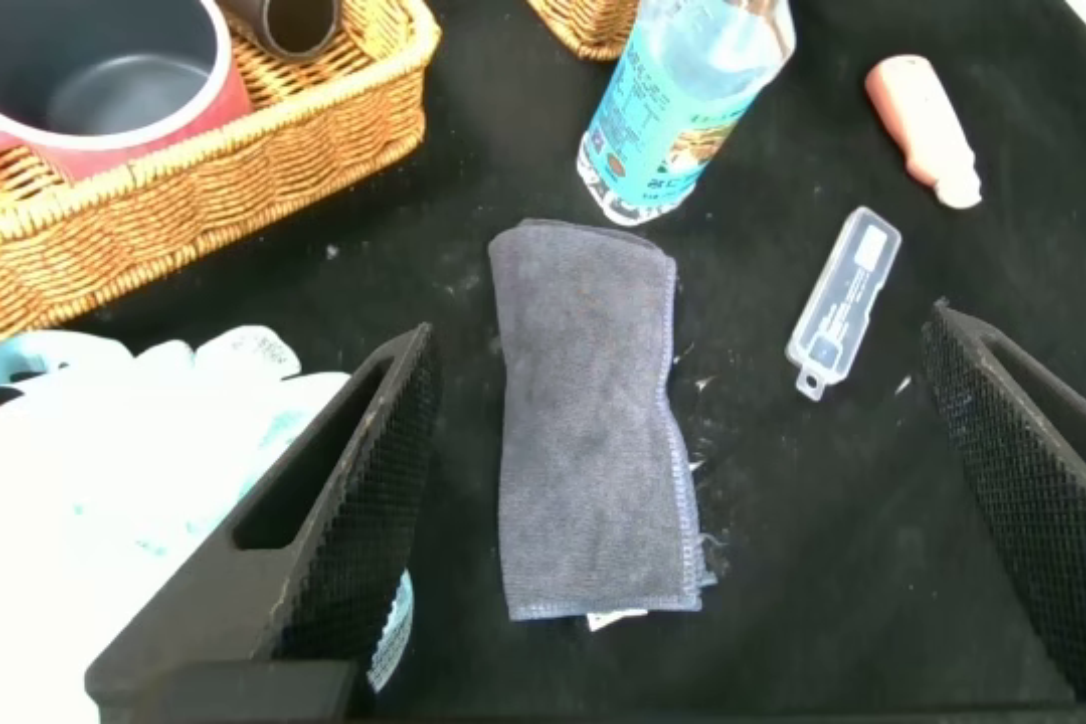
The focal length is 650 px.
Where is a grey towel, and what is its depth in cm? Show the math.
Location: (598, 521)
Edge pixels: (587, 231), (607, 610)
Apparent size = sqrt((607 - 587)**2 + (610 - 231)**2) = 380 px
Actual size ~ 17.0 cm
Distance = focal length * actual size / apparent size = 650 * 17.0 / 380 = 29.1 cm
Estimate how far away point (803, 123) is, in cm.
44.5
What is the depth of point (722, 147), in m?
0.41
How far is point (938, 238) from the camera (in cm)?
44.5
